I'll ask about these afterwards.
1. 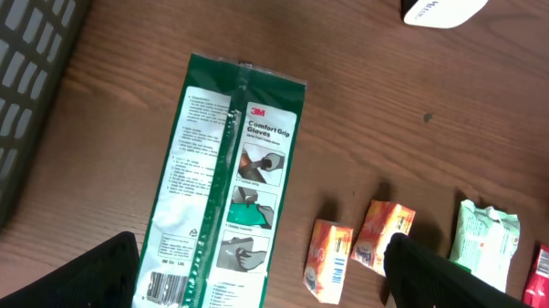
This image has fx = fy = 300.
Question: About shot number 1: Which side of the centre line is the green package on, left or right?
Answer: right

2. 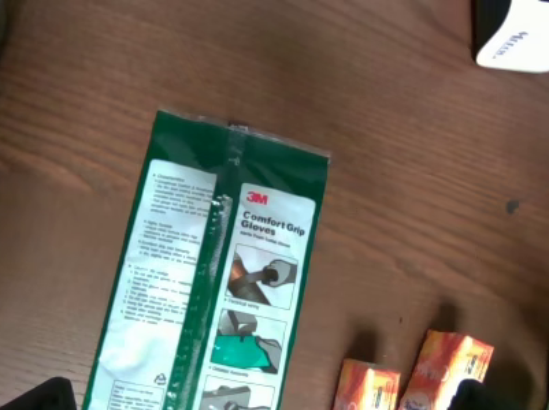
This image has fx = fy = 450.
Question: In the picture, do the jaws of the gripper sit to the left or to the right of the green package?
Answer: right

